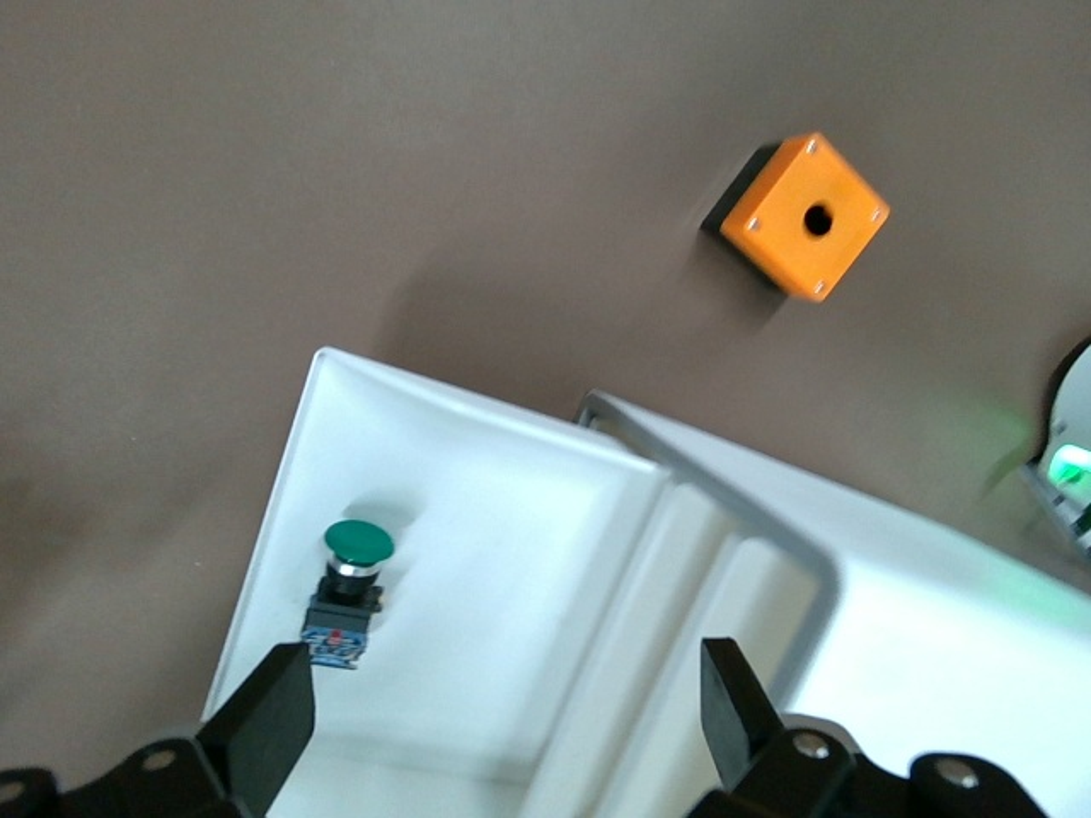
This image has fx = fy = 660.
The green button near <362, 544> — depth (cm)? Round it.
approx. 36 cm
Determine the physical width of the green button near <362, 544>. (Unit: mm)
approx. 36 mm
